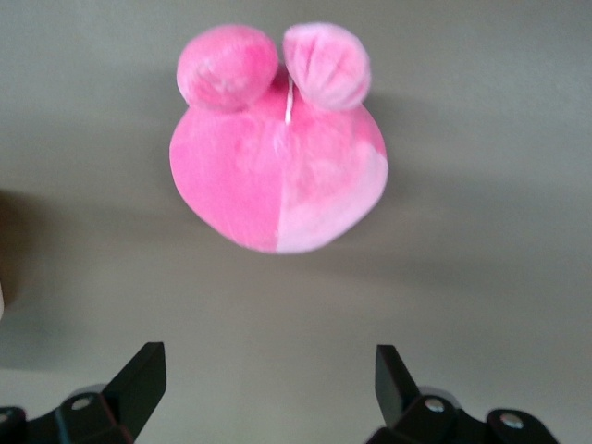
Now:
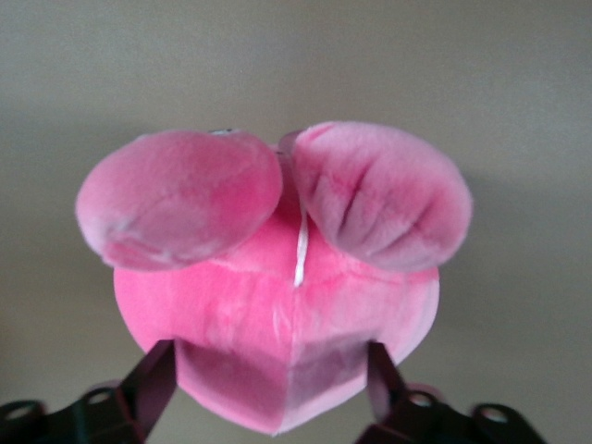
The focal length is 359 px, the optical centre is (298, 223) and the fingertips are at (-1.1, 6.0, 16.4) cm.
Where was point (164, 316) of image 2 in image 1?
[209, 160]
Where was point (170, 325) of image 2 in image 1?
[213, 166]
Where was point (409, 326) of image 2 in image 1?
[358, 169]
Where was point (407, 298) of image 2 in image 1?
[355, 148]
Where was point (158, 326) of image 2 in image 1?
[204, 171]
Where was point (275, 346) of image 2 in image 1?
[275, 160]
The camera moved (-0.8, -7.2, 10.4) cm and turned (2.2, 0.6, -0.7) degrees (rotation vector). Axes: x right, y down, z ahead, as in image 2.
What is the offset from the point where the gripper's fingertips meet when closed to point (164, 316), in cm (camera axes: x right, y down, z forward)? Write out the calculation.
Same point in image 1: (209, 160)
Lens distortion: small
With the camera's turn undone = (209, 160) rotated by (-2.2, -0.6, 0.7) degrees = (206, 173)
Parallax in y = 173 - 316 = -143 px
Pixels from centre = 173 - 223 = -50 px
Depth = (focal length * move down - pixels from centre * move ahead) / parallax = (359 * (-7.2) - (-50) * 10.4) / (-143) = (-2584.8 - (-520)) / (-143) = -2064.8 / (-143) = 14.4 cm
Right of the camera = (x - centre x) * depth / focal length = (164 - 298) * 14.4 / 359 = -5.4 cm
Down from the camera = (y - centre y) * depth / focal length = (316 - 223) * 14.4 / 359 = 3.7 cm
Offset = (right, down, depth) - fingertips = (-5.4, 3.7, 14.4) - (-1.1, 6.0, 16.4) = (-4.3, -2.3, -2.0) cm
Between the fingers? no
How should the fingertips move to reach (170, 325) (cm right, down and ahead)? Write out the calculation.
Same point in image 1: (213, 166)
Lens distortion: small
With the camera's turn undone = (213, 166) rotated by (-2.2, -0.6, 0.7) degrees = (210, 179)
Parallax in y = 179 - 325 = -146 px
Pixels from centre = 179 - 223 = -44 px
Depth = (focal length * move down - pixels from centre * move ahead) / parallax = (359 * (-7.2) - (-44) * 10.4) / (-146) = (-2584.8 - (-457.6)) / (-146) = -2127.2 / (-146) = 14.6 cm
Right of the camera = (x - centre x) * depth / focal length = (170 - 298) * 14.6 / 359 = -5.2 cm
Down from the camera = (y - centre y) * depth / focal length = (325 - 223) * 14.6 / 359 = 4.1 cm
Offset = (right, down, depth) - fingertips = (-5.2, 4.1, 14.6) - (-1.1, 6.0, 16.4) = (-4.1, -1.9, -1.8) cm
Between the fingers? no
